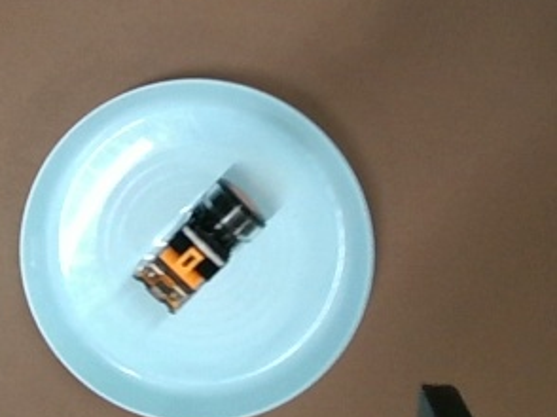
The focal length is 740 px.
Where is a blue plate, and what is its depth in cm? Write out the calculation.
Pixel: (262, 332)
Opposite edges: (21, 252), (374, 252)
Size in the image = 374 - 21 = 353 px
Physical size ~ 18.8 cm
Distance from the camera = focal length * physical size / size in the image = 740 * 18.8 / 353 = 39.4 cm
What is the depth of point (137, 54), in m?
0.39
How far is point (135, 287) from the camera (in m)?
0.40
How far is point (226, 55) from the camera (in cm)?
39.3
